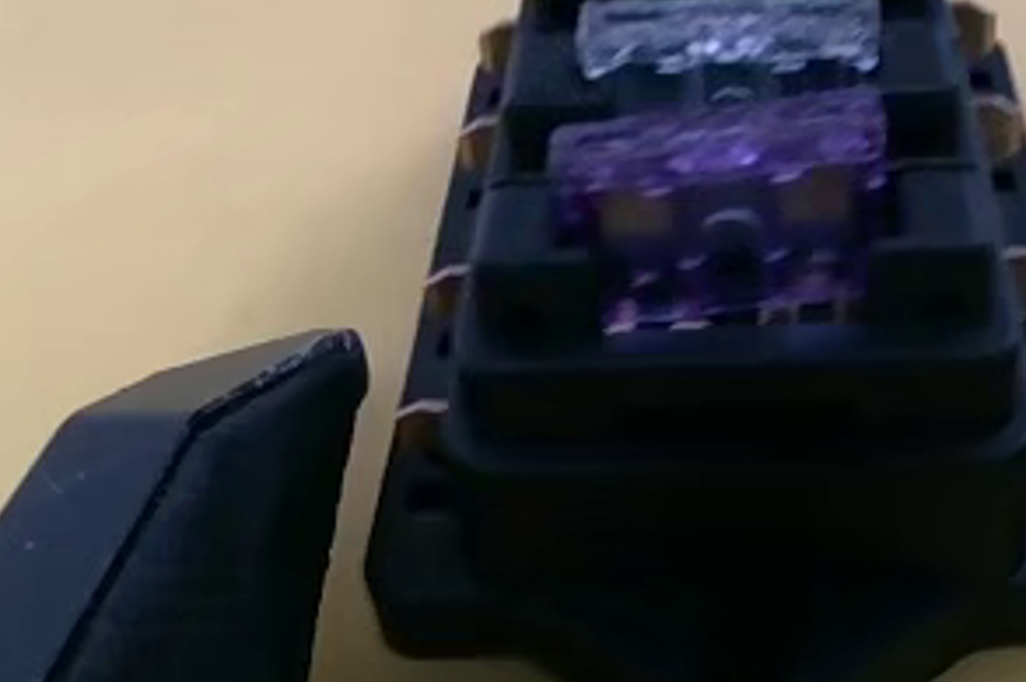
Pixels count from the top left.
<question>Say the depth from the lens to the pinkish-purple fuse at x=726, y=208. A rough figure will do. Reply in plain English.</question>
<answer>0.09 meters, roughly.</answer>
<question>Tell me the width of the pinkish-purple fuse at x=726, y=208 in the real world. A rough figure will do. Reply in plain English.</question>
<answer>I'd estimate 0.02 meters.</answer>
